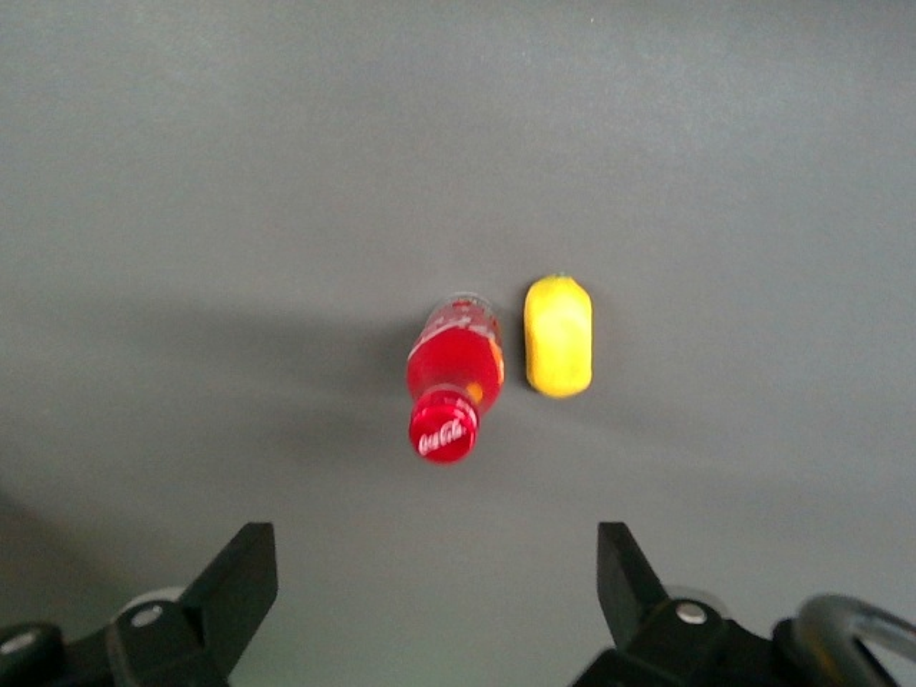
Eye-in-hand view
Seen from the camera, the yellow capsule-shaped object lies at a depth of 34.9 centimetres.
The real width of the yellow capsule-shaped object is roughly 4.2 centimetres.
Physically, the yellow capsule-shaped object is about 8.1 centimetres in length.
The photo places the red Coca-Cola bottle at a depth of 26.2 centimetres.
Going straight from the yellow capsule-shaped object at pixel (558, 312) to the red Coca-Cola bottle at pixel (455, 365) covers 11.2 centimetres.
